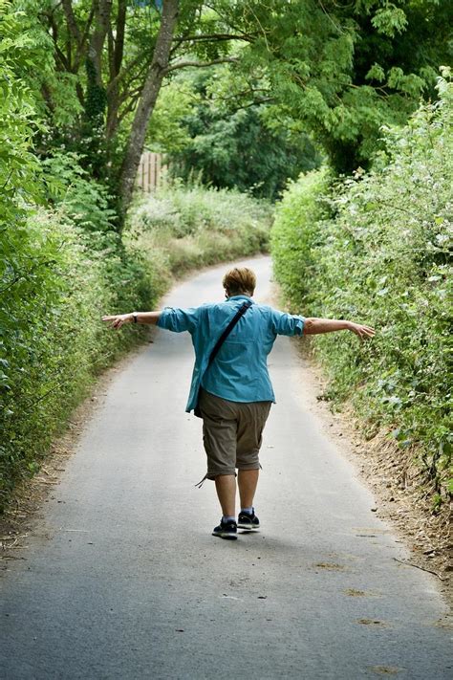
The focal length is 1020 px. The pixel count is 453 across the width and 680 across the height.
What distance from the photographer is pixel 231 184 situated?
50.8 meters

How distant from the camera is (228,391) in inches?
302

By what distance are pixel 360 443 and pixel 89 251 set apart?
647 centimetres

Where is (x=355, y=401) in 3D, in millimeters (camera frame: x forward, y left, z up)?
(12727, -1600, -761)

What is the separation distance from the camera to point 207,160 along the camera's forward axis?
49438mm

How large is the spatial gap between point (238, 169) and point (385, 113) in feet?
106

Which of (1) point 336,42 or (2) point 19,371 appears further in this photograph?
(1) point 336,42

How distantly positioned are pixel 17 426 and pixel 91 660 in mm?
4053

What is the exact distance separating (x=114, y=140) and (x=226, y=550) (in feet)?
52.0

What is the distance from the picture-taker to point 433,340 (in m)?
8.02

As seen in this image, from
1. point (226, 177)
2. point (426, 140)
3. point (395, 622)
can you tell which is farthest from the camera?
point (226, 177)

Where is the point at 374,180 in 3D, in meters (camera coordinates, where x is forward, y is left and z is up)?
(12.86, -1.86, 2.01)

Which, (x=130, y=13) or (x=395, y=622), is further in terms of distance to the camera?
(x=130, y=13)

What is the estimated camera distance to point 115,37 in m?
26.2

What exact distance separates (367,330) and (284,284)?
16596 mm

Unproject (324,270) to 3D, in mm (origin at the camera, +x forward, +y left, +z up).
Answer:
(16688, -1599, 1139)

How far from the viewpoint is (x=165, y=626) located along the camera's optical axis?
17.9 feet

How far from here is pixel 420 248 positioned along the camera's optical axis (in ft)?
31.9

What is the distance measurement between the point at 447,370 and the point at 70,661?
13.2 feet

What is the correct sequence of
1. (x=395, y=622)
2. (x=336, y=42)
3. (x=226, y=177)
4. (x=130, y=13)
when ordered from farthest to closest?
(x=226, y=177) → (x=130, y=13) → (x=336, y=42) → (x=395, y=622)

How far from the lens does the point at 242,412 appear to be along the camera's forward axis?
773cm

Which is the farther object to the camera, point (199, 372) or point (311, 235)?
point (311, 235)

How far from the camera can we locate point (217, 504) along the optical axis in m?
8.90
